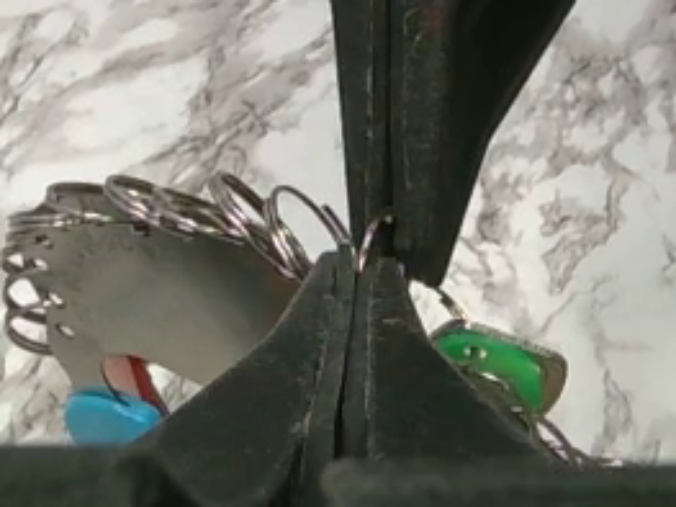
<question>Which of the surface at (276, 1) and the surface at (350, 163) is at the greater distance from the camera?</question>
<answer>The surface at (276, 1)</answer>
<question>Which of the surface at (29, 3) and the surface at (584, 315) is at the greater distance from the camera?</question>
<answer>The surface at (29, 3)</answer>
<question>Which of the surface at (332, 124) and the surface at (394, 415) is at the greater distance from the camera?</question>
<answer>The surface at (332, 124)</answer>
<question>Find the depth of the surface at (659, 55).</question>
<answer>Approx. 63.1 centimetres</answer>
